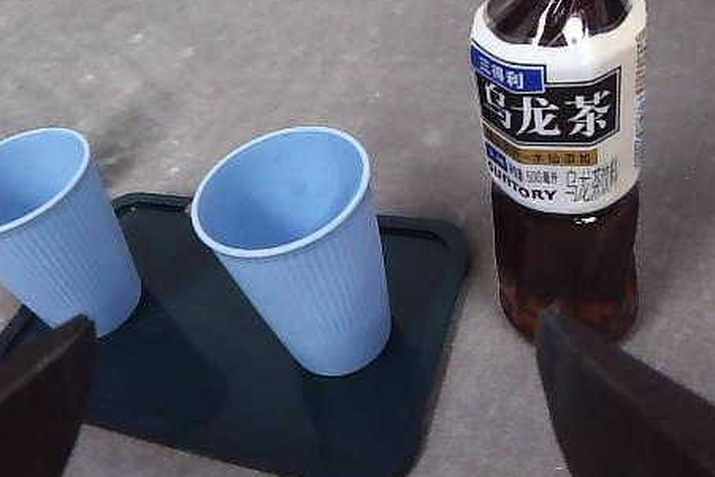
To reach the dark tray at [195, 376] from the image centre, should the gripper move away from or towards the image's right edge?
(A) towards
(B) away from
Answer:
(B)
From the camera's view, to which side is the gripper displaced from the label at [562, 110], right or left?
(A) left
(B) right
Answer:
(A)
Could the gripper sweep through the whole left half of the photo and hit the bottle at [558, 38]?
(A) yes
(B) no
Answer:
(B)
